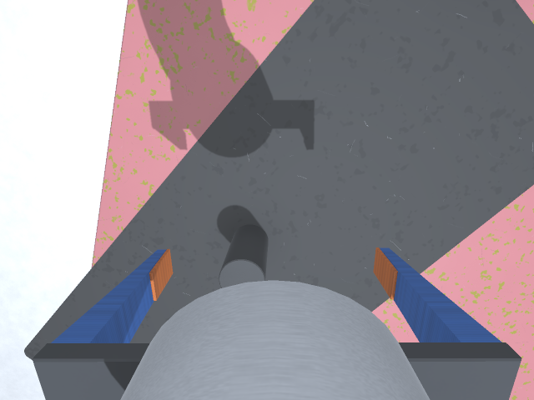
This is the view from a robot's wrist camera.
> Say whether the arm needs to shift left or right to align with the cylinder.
The side of the gripper that the cylinder is on is the left.
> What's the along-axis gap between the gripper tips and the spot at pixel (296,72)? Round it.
To be level with the spot at pixel (296,72), the gripper must still advance 14 cm.
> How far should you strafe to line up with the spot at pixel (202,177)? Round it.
Seen from the wrist camera, the spot at pixel (202,177) is offset from the fingertips by 7 cm left.
